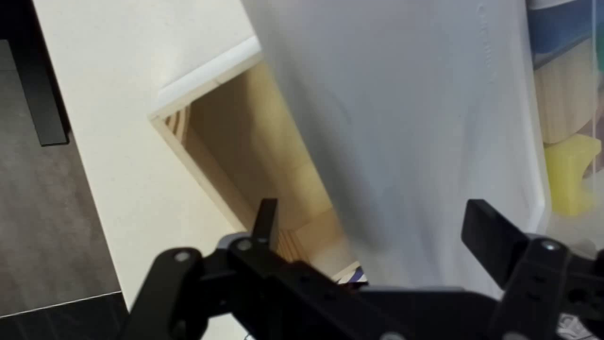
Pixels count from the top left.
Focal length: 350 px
Out of the surface at [337, 250] and the surface at [573, 212], which one is the farther away?
Answer:
The surface at [573, 212]
Given the surface at [114, 133] and the surface at [523, 298], return the one closer to the camera.
Answer:
The surface at [523, 298]
Which one is deeper in the image, the surface at [413, 320] or the surface at [46, 224]?
Answer:
The surface at [46, 224]
Find the distance between the surface at [574, 18] and the camera. Give it in millimeters.
Answer:
231 mm
